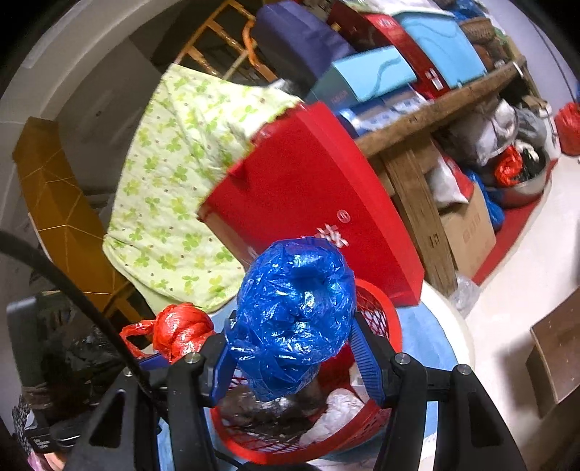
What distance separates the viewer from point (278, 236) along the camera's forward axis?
0.331 m

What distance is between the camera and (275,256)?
3.97 inches

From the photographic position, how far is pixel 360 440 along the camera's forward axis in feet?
0.406

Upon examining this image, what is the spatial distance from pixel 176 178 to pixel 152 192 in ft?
0.595

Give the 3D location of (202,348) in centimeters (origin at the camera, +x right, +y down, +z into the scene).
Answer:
(-4.0, 4.1, 8.6)

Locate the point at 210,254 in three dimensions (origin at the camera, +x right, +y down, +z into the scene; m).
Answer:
(-0.461, -0.003, 1.167)

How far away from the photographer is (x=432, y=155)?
0.495m

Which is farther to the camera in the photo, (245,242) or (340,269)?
(245,242)

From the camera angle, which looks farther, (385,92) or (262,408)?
(385,92)

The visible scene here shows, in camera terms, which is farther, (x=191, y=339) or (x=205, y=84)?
(x=205, y=84)

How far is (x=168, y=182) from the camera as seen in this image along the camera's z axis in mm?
1095

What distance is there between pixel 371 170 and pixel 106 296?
149.0 centimetres

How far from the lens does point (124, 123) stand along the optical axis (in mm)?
2090

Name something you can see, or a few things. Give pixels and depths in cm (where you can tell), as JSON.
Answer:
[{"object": "red mesh basket", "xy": [381, 301]}, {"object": "red paper shopping bag", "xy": [312, 188], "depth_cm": 26.6}, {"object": "crumpled blue plastic bag", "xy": [297, 304], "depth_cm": 9.2}, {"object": "wooden shelf", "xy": [435, 109], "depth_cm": 40.2}, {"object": "cardboard box", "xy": [468, 232], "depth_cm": 63.0}]

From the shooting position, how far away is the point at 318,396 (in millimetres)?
204

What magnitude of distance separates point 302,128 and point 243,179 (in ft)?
0.343

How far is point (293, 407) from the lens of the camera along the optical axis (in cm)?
19.2

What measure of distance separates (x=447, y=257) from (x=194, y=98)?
1.338 metres
